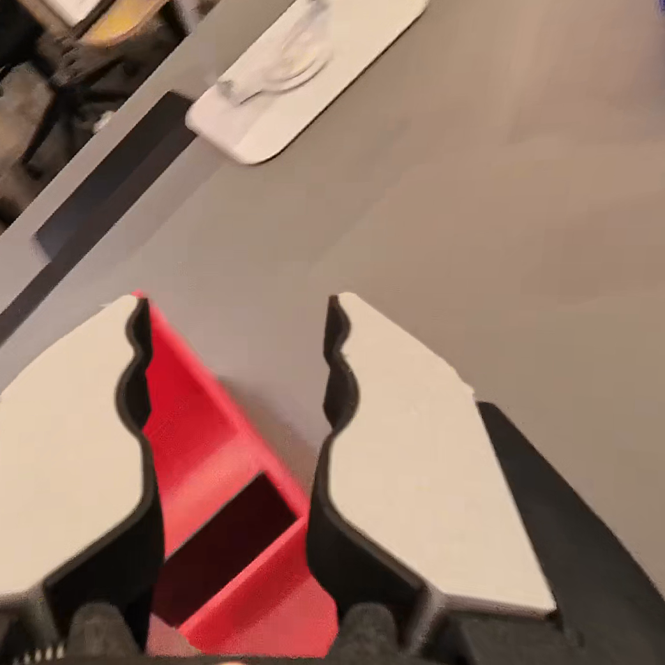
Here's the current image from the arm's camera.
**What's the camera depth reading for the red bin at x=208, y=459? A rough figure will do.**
Around 35cm.

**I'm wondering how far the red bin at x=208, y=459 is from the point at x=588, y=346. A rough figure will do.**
Around 24cm.

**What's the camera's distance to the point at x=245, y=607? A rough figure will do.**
Around 28cm.

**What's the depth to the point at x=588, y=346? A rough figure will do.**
Around 31cm.

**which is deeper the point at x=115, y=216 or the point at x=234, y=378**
The point at x=115, y=216.

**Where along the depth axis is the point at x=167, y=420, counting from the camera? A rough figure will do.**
Around 37cm.

